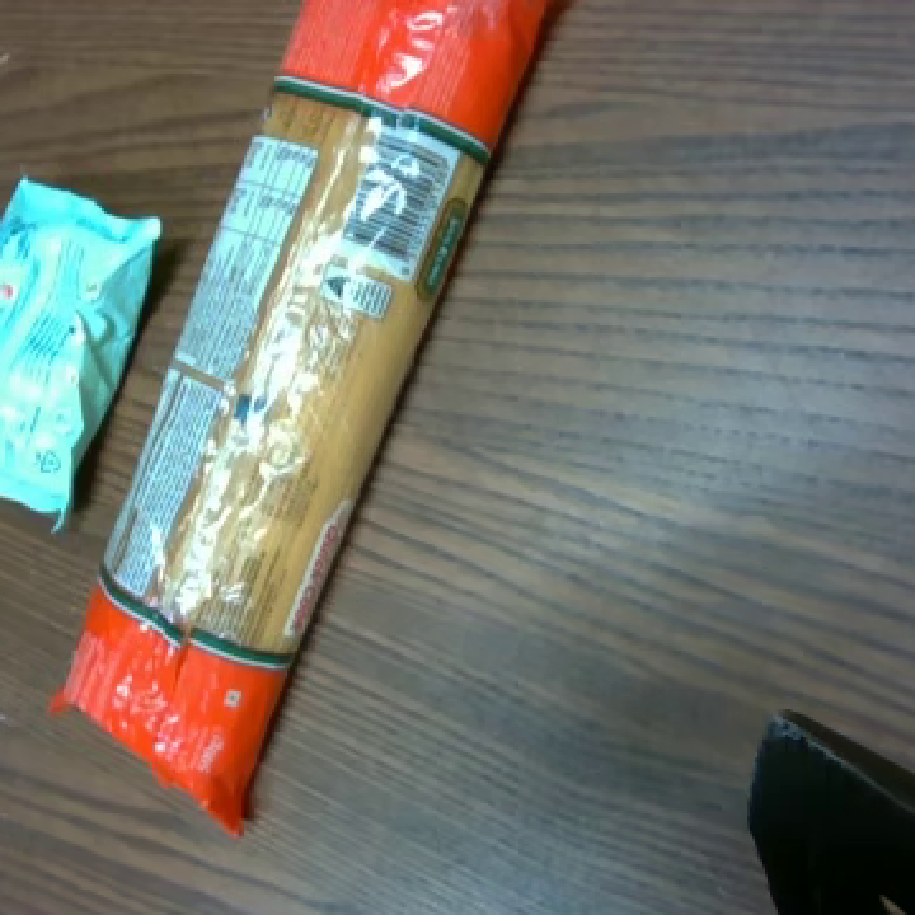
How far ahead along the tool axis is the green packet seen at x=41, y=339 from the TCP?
24.3 cm

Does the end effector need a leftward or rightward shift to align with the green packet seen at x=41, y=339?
left

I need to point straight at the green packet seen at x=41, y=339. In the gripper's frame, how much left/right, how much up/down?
left by 12.3 cm, then down by 2.3 cm

